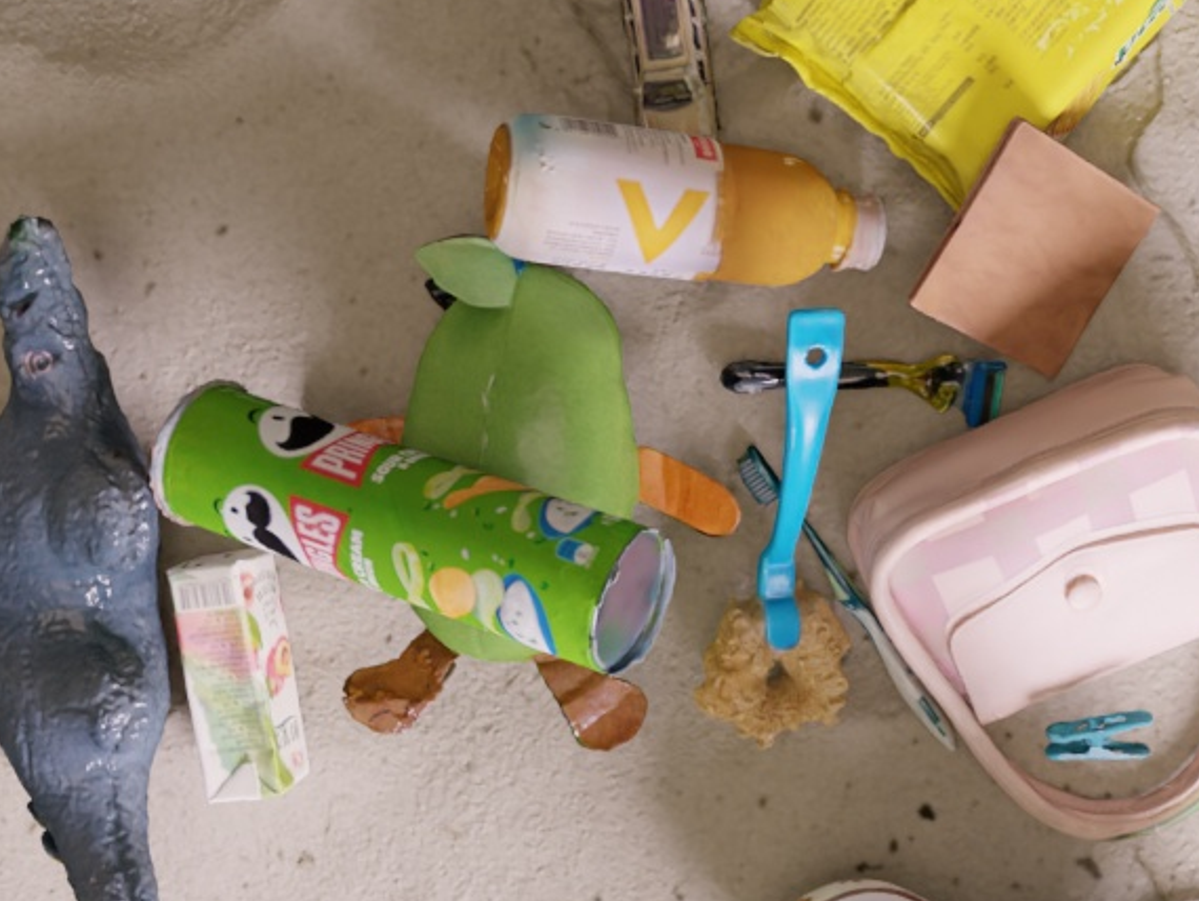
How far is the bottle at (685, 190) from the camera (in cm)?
92.0
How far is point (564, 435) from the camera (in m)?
0.901
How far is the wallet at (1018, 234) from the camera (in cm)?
92.8
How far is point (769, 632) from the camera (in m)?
0.900
